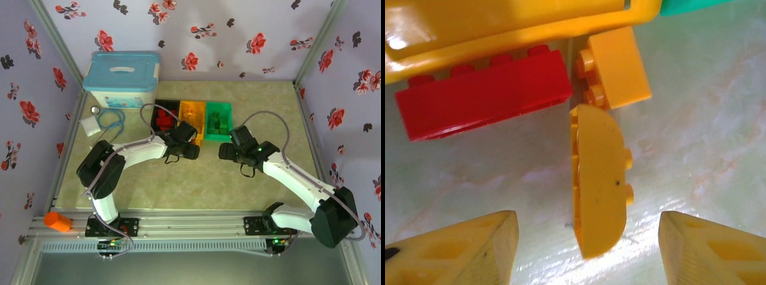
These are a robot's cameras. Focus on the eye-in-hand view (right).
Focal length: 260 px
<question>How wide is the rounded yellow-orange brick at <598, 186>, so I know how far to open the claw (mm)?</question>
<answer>22 mm</answer>
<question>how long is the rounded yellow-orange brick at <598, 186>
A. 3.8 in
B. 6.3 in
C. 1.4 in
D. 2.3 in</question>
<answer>D. 2.3 in</answer>
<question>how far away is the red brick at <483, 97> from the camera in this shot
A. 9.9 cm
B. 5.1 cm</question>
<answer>A. 9.9 cm</answer>
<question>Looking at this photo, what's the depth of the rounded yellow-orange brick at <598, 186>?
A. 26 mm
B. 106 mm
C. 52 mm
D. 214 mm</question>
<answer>B. 106 mm</answer>
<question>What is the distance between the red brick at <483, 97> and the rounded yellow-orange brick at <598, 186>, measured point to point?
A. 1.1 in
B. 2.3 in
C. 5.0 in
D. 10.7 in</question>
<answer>B. 2.3 in</answer>
